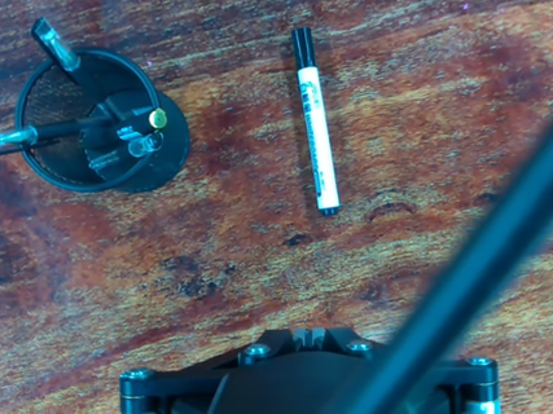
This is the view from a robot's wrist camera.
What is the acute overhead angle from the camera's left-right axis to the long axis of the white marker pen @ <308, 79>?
Roughly 81 degrees
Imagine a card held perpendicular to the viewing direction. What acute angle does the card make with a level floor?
Roughly 6 degrees
